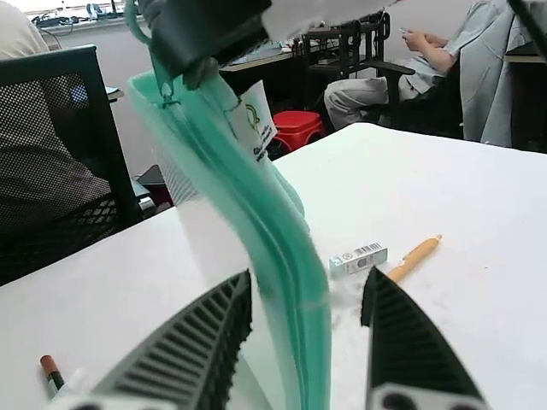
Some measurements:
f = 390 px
Q: Which of these two is further from the camera: the yellow pen located at (x=414, y=256), the spot at pixel (x=294, y=255)?
A: The yellow pen located at (x=414, y=256)
Q: If I'm looking through this camera, how far away is the spot at pixel (x=190, y=137)?
A: Around 13.9 centimetres
Q: For the small box located at (x=356, y=260) and the spot at pixel (x=188, y=129), which is farther from the camera?
A: The small box located at (x=356, y=260)
